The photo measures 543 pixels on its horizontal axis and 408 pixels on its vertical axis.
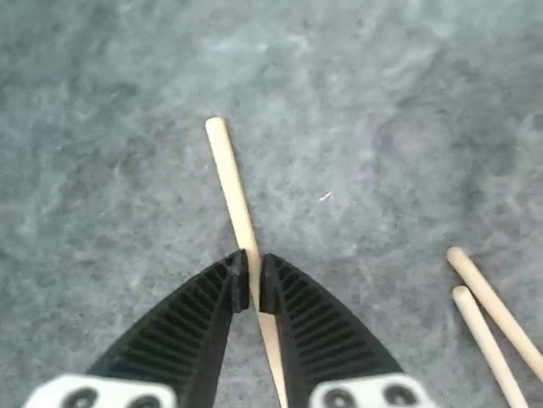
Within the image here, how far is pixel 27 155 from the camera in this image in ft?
0.360

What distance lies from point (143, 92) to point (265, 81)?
0.034 meters

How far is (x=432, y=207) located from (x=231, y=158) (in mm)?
63

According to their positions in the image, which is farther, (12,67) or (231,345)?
(231,345)

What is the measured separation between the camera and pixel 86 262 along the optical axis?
0.119 meters

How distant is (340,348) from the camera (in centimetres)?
9.0

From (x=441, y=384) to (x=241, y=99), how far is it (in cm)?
11.9

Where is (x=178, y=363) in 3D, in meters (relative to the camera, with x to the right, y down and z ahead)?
(-0.022, 0.034, 0.083)

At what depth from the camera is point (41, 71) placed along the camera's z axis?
0.341 feet

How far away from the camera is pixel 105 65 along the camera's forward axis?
10.4 cm

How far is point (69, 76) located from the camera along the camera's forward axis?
4.11 inches

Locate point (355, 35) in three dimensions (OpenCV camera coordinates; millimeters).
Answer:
(20, -46, 104)

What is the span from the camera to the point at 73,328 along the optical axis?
0.412 feet

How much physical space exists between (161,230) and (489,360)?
0.120 meters

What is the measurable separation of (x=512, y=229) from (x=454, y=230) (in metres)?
0.018

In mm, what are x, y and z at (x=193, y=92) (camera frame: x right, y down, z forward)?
(-24, -31, 106)

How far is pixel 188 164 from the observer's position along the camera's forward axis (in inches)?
4.41

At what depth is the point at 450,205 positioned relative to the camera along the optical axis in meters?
0.118

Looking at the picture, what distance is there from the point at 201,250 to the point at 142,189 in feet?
0.083
